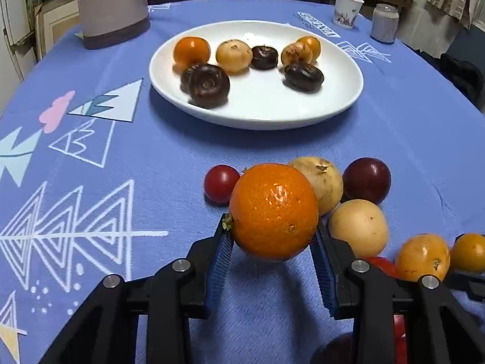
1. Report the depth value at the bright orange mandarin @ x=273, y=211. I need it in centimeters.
9.3 cm
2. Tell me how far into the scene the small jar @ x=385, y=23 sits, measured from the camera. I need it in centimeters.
45.5 cm
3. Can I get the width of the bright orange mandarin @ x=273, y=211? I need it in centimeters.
3.9 cm
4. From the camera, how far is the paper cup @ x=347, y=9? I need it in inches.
19.0 in
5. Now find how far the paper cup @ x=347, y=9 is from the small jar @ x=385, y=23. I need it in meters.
0.098 m
